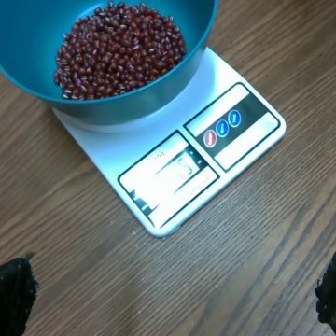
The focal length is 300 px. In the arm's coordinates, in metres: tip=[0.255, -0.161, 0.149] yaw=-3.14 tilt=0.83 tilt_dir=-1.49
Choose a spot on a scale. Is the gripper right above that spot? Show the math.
Scale: pixel (196, 159)
Spot straight below the gripper: (198, 282)
Offset right in the picture ≈ 0.000 m
Offset up in the picture ≈ 0.097 m
Picture right, in the arm's axes = (cos(yaw), sin(yaw)) = (cos(-3.14), sin(-3.14)) = (-1.000, -0.002)
Picture up, in the arm's axes = (-sin(yaw), cos(yaw)) = (0.002, -1.000)
Move = offset right * picture right + offset up * picture up = 0.000 * (-1.000, -0.002) + 0.097 * (0.002, -1.000) = (0.000, -0.097) m
Target = tip + move = (0.255, -0.161) + (0.000, -0.097) = (0.255, -0.258) m
Distance to move = sqrt(0.000^2 + (-0.097)^2) = 0.097 m
Lined up (within 0.02 m)? 0.097 >= 0.02, so no
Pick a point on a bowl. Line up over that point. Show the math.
Bowl: pixel (25, 66)
Spot straight below the gripper: (198, 282)
Offset right in the picture ≈ -0.130 m
Offset up in the picture ≈ 0.154 m
Picture right, in the arm's axes = (cos(yaw), sin(yaw)) = (cos(-3.14), sin(-3.14)) = (-1.000, -0.002)
Picture up, in the arm's axes = (-sin(yaw), cos(yaw)) = (0.002, -1.000)
Move = offset right * picture right + offset up * picture up = -0.130 * (-1.000, -0.002) + 0.154 * (0.002, -1.000) = (0.130, -0.154) m
Target = tip + move = (0.255, -0.161) + (0.130, -0.154) = (0.385, -0.315) m
Distance to move = sqrt(0.130^2 + (-0.154)^2) = 0.202 m
Already lined up (within 0.02 m)? 0.202 >= 0.02, so no
